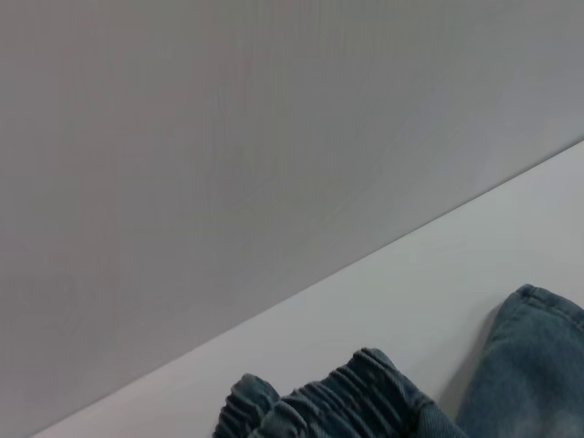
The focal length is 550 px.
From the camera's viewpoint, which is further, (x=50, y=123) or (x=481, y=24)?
(x=481, y=24)

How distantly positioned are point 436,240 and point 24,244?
0.335 metres

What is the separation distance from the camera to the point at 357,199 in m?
0.411

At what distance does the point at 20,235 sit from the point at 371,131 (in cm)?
22.9

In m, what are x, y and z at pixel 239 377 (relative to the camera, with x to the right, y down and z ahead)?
(-0.030, 0.101, 0.362)

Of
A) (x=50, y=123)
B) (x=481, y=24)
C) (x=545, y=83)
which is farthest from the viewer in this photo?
(x=545, y=83)

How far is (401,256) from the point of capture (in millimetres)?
464

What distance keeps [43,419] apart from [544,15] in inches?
18.09

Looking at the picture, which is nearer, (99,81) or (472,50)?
(99,81)

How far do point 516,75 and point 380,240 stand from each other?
0.176 m

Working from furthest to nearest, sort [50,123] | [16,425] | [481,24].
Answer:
[481,24] > [16,425] > [50,123]

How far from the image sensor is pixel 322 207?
389mm

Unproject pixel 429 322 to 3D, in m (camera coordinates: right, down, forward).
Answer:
(0.105, 0.074, 0.407)

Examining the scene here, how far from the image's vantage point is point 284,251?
387mm

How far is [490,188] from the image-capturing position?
54.5 centimetres

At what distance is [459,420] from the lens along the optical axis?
1.098ft

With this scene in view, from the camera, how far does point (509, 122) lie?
1.637 ft

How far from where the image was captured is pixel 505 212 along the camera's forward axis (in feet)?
1.689

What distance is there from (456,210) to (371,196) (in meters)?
0.131

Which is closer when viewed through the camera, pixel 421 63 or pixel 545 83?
pixel 421 63

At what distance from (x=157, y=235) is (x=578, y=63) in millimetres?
436

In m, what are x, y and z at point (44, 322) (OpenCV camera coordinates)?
(-0.124, 0.052, 0.289)

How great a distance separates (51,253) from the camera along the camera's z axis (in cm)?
27.1
